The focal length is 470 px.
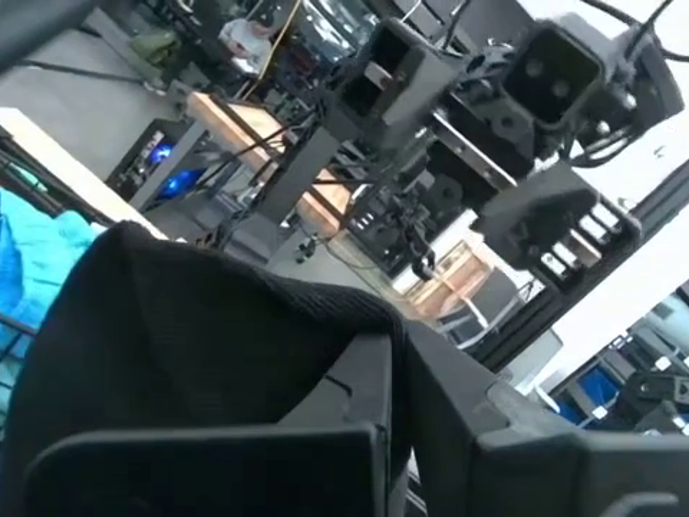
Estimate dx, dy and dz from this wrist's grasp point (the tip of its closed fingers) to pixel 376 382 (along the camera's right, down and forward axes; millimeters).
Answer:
(-9, -1, -36)

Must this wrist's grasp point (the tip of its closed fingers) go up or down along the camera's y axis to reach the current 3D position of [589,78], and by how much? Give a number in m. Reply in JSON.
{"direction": "up", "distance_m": 0.112}

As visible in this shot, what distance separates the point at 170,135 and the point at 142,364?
267.0cm

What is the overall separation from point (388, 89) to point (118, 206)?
65.5 cm

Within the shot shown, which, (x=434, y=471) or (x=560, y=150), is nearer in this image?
(x=434, y=471)

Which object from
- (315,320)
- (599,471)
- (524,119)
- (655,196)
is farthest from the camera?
(655,196)

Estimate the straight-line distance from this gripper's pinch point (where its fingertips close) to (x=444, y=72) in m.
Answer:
0.185

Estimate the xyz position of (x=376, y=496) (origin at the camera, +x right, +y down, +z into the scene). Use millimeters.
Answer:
(3, 19, 36)

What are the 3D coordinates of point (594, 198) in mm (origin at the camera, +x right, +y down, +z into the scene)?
(128, -30, 232)

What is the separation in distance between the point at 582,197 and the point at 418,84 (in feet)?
0.332

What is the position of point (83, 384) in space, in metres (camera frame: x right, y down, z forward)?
(-0.062, 0.030, 0.112)

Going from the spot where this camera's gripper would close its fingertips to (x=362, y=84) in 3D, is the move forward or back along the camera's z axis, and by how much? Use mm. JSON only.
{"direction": "forward", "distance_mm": 173}

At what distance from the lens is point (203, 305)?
10.9cm

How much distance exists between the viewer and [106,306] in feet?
0.370

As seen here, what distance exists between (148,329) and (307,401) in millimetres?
60

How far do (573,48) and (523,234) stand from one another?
0.098 metres

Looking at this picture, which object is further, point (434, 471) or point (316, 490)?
point (434, 471)

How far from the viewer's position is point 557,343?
2.706 metres

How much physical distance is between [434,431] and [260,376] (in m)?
0.044

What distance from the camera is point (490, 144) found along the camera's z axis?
25.4 cm

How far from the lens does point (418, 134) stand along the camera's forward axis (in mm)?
261

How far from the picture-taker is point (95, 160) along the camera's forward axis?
273.8 cm

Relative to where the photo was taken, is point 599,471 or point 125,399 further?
point 125,399

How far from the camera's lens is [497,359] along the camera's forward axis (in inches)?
24.41

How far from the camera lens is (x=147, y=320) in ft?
0.362

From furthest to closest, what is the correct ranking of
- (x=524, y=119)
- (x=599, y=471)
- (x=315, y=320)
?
(x=524, y=119) → (x=315, y=320) → (x=599, y=471)

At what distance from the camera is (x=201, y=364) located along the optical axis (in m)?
0.107
